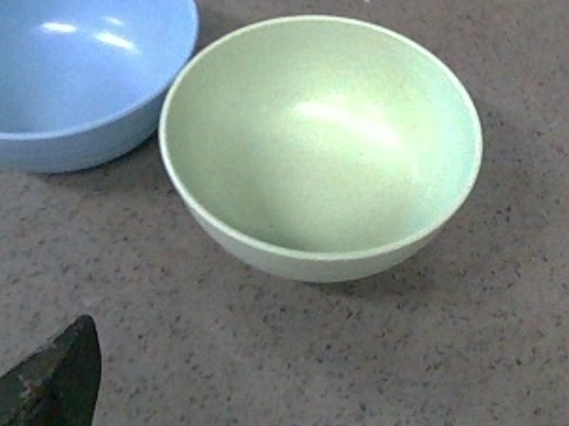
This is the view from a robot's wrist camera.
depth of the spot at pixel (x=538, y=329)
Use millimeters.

320 millimeters

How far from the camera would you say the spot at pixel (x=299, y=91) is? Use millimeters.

368 millimeters

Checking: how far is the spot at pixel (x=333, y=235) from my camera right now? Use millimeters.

344 millimeters

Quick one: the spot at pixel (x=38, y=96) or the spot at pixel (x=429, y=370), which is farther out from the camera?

The spot at pixel (x=38, y=96)

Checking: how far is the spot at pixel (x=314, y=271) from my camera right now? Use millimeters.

286 millimeters

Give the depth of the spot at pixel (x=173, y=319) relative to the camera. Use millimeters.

320 millimeters

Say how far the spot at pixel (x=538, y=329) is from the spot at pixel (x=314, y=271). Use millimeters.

107 millimeters

